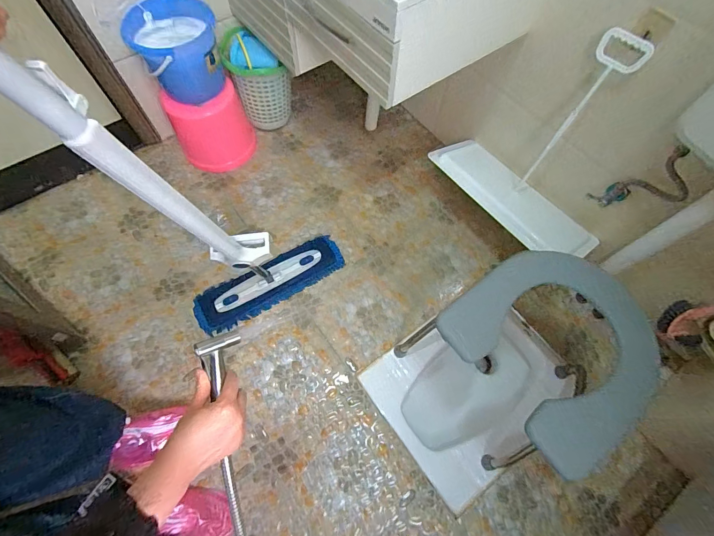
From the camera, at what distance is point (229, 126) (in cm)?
121.6

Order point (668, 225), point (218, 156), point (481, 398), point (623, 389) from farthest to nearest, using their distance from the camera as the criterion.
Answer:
1. point (218, 156)
2. point (481, 398)
3. point (668, 225)
4. point (623, 389)

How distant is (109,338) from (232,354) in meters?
0.381

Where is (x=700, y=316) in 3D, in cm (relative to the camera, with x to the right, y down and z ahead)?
(83.3, 11.8, 82.8)

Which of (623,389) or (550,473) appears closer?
(623,389)

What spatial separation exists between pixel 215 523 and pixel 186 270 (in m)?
0.742

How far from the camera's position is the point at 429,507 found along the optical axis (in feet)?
2.873

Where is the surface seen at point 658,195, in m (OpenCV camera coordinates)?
(0.714, -0.173, 0.809)

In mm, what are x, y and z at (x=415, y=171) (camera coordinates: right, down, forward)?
(225, -371, 1308)

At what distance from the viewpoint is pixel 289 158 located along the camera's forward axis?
1.302 meters

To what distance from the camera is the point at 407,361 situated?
3.393 feet

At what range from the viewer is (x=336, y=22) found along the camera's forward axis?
3.400 ft

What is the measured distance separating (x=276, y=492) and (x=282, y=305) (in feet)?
1.650

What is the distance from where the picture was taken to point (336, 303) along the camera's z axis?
110.3 cm

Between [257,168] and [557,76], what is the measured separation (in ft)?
3.299

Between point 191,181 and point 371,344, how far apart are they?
2.922 ft

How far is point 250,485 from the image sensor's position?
877 mm

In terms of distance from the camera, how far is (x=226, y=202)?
4.111ft

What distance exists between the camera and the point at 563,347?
3.521 feet

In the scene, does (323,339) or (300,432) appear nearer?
(300,432)

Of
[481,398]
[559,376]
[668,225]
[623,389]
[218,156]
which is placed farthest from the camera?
[218,156]

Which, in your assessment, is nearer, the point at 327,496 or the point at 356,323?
the point at 327,496

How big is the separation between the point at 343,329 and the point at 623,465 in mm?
804
